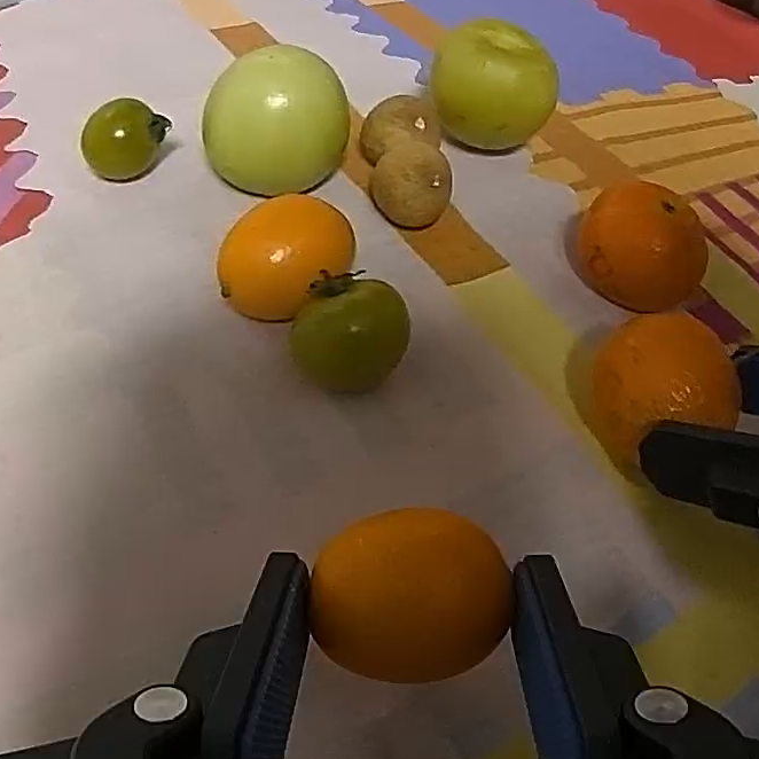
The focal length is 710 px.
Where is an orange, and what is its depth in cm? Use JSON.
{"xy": [407, 592], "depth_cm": 10.8}
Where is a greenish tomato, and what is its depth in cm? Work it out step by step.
Position in the image: (350, 334)
Endpoints: (321, 385), (379, 281)
Span in the image = √((379 - 321)² + (385 - 281)²) = 119 px
Actual span ≈ 2.9 cm
Distance from the camera = focal length × actual span / span in the image = 710 × 2.9 / 119 = 17.3 cm
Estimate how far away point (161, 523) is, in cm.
15.2
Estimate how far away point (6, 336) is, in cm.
17.5
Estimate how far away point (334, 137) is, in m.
0.213
